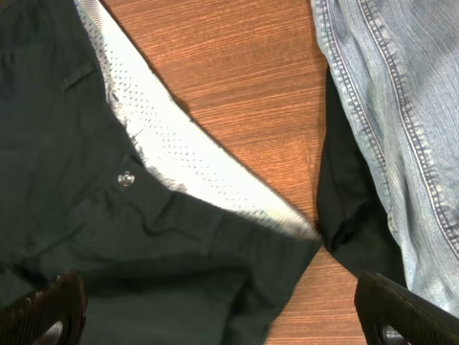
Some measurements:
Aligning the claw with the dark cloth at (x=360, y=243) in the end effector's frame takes 12 cm to the right and 10 cm down.
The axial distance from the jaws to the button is 22 cm.
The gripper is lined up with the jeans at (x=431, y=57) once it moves 16 cm to the right and 5 cm up.
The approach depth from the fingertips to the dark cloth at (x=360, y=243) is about 15 cm.
